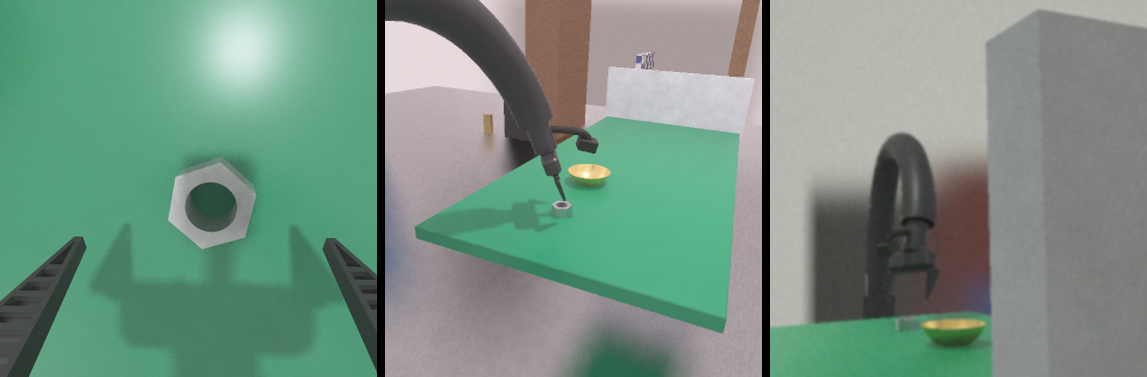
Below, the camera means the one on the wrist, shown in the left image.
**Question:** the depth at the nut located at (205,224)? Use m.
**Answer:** 0.14

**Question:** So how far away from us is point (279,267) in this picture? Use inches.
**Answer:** 6

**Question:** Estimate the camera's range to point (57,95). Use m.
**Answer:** 0.15

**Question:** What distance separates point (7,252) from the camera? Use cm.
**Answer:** 18

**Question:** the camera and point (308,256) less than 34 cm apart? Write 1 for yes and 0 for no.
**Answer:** 1

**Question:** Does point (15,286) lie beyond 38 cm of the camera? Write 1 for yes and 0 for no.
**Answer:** 0

